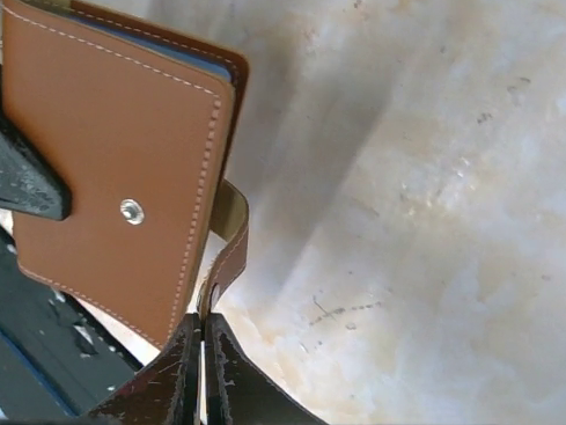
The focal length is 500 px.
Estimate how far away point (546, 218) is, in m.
0.157
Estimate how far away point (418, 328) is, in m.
0.186
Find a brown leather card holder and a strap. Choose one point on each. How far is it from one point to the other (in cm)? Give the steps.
Brown leather card holder: pixel (124, 92), depth ≈ 13.4 cm
Strap: pixel (229, 214), depth ≈ 15.8 cm
Difference in the image plane ≈ 4.2 cm
Depth difference = 15.8 - 13.4 = 2.4 cm
Total distance = √(difference in the image plane² + depth difference²) = √(4.2² + 2.4²) = 4.8 cm
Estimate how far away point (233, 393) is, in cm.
8.6
